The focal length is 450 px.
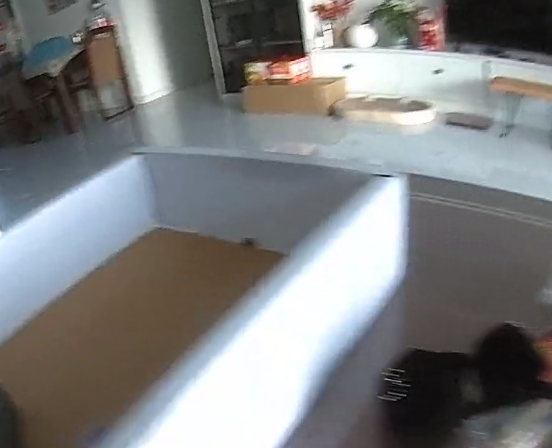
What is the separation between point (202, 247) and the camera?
1.613 ft

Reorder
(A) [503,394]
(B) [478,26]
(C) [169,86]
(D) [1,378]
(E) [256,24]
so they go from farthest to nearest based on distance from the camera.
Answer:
(C) [169,86] > (E) [256,24] > (B) [478,26] > (D) [1,378] > (A) [503,394]

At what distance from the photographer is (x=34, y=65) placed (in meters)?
3.918

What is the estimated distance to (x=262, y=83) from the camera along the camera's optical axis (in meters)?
3.188

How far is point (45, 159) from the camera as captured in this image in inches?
135.46

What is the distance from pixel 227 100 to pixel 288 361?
3.696 m

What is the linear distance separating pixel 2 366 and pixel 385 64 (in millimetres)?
2992

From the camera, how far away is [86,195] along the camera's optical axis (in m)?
0.477

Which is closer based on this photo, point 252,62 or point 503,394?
point 503,394

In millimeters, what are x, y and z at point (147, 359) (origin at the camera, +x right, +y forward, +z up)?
(-103, 341, -106)

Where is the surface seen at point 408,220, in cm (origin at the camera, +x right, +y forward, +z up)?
(14.5, 48.5, 0.8)

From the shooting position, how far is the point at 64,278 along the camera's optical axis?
463 millimetres

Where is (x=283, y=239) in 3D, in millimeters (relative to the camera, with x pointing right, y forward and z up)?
(8, 456, -15)

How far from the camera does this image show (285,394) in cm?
24.6

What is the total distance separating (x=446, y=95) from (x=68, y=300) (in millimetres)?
2807

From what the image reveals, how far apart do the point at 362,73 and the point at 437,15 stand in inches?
27.14

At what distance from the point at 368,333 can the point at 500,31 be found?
2.868 metres

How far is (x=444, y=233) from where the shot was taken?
0.451 metres

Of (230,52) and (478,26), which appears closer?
(478,26)

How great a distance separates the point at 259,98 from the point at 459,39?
1.424 meters

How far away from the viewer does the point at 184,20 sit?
13.686 ft

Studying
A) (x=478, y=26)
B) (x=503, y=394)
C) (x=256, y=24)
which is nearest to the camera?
(x=503, y=394)

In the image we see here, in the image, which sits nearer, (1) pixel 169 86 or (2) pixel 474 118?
(2) pixel 474 118
